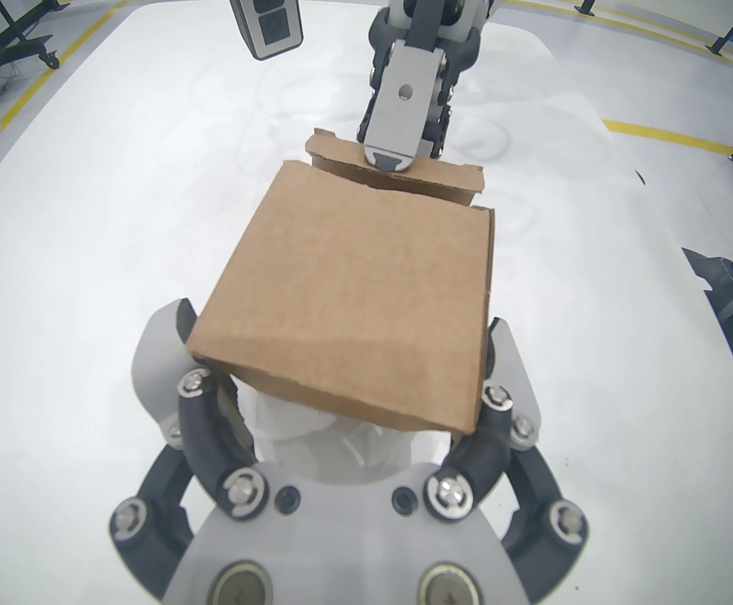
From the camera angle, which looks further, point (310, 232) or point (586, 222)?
point (586, 222)

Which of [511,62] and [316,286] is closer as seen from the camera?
[316,286]

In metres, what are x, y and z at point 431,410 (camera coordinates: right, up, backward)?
(0.021, -0.026, -0.069)

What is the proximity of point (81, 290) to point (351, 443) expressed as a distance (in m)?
0.187

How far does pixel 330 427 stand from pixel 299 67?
0.346 meters

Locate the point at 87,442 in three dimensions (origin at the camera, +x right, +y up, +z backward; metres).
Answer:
(-0.131, -0.067, -0.127)

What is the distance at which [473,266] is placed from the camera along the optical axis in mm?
88

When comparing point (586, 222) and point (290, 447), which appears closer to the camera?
point (290, 447)

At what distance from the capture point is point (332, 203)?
0.317ft

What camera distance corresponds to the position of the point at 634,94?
1.402 meters

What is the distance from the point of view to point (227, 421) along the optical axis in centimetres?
7.5

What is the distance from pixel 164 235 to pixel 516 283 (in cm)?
24.1

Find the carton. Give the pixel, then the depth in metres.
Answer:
[355, 277], 0.084 metres

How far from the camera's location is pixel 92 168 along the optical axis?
20.4cm

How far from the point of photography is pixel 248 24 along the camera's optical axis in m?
0.134

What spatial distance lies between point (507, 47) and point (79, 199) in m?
0.517

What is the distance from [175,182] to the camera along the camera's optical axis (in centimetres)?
20.1

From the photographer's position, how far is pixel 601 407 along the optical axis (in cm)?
15.0
